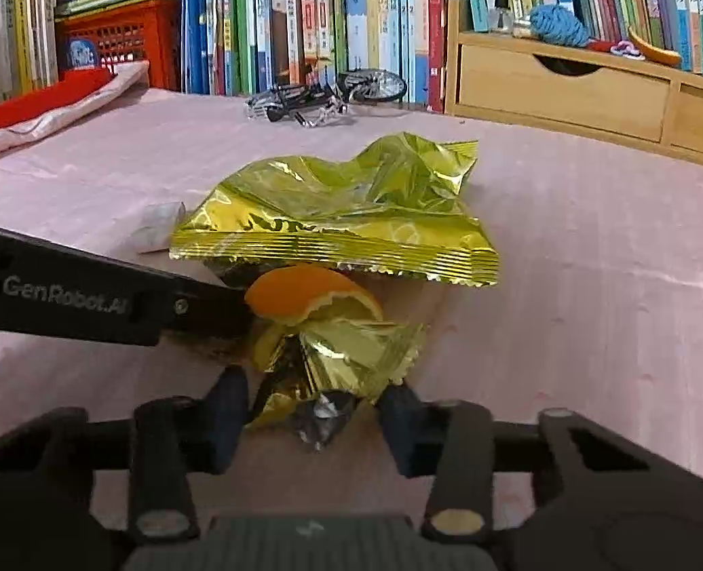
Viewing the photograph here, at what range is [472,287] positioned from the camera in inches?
9.46

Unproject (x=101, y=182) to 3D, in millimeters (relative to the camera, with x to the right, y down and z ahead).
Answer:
(-196, -80, 358)

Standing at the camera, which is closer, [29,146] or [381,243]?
[381,243]

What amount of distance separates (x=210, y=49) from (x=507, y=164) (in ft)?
1.431

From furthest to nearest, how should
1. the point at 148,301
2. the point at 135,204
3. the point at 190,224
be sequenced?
the point at 135,204 → the point at 190,224 → the point at 148,301

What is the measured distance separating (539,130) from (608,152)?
0.255 feet

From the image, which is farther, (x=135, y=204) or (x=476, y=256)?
(x=135, y=204)

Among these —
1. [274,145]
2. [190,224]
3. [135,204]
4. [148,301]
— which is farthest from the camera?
[274,145]

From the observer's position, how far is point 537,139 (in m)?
0.448

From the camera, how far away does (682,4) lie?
1.267ft

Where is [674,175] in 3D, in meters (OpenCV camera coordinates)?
(0.297, -0.095, 0.386)

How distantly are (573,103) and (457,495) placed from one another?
517 mm

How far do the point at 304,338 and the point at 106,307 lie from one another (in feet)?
0.179

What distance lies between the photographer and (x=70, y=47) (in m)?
0.642

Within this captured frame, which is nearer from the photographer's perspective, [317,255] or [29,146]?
[317,255]

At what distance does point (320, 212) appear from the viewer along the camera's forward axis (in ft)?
0.671

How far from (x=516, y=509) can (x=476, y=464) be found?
7.8cm

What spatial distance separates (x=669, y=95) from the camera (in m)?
0.428

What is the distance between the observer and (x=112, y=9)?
0.576m

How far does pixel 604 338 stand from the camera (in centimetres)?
20.8

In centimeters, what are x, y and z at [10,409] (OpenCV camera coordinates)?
(-13.7, 5.3, 16.8)

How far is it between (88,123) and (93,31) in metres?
0.224

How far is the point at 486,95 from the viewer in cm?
51.2
